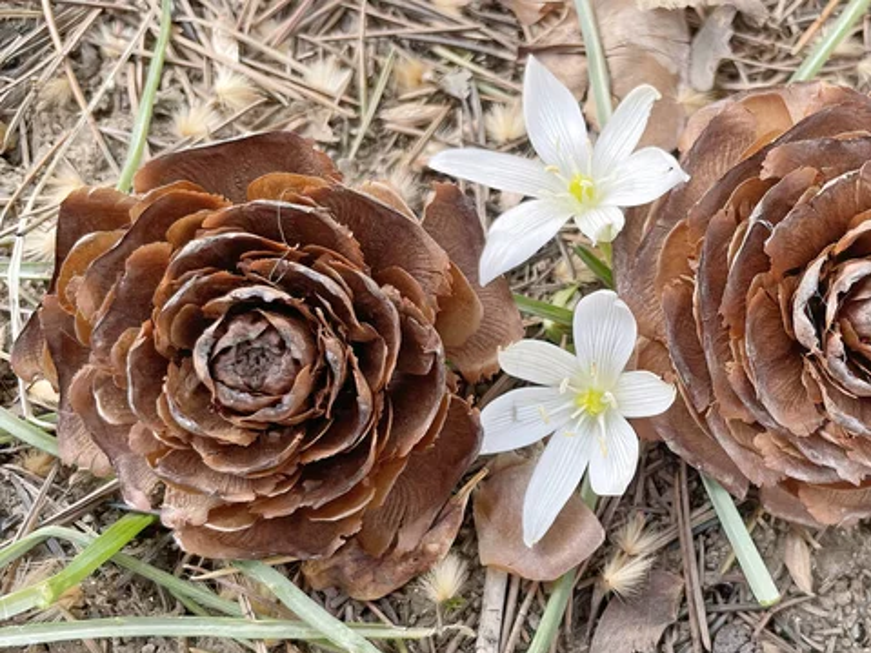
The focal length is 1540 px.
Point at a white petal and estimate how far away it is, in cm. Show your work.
Location: (497, 171)
Edges: (431, 159), (562, 184)
Size in pixels = sqrt((562 - 431)^2 + (184 - 159)^2) = 133 px
Physical size: about 2.1 cm
Distance = focal length * physical size / size in pixels = 1540 * 2.1 / 133 = 24.3 cm
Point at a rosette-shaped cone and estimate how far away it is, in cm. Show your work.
Location: (271, 351)
Edges: (53, 279), (479, 428)
Size in pixels = sqrt((479 - 53)^2 + (428 - 279)^2) = 451 px
Physical size: about 6.4 cm
Distance = focal length * physical size / size in pixels = 1540 * 6.4 / 451 = 21.9 cm
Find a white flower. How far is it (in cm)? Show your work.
Location: (566, 171)
Edges: (490, 228), (659, 97)
Size in pixels = sqrt((659 - 490)^2 + (228 - 97)^2) = 214 px
Physical size: about 3.3 cm
Distance = focal length * physical size / size in pixels = 1540 * 3.3 / 214 = 23.7 cm
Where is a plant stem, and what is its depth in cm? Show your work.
Location: (742, 544)
Edges: (702, 473), (771, 604)
Size in pixels = sqrt((771 - 702)^2 + (604 - 473)^2) = 148 px
Physical size: about 2.3 cm
Distance = focal length * physical size / size in pixels = 1540 * 2.3 / 148 = 23.9 cm
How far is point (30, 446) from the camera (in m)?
0.255
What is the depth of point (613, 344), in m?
0.233
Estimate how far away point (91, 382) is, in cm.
22.3
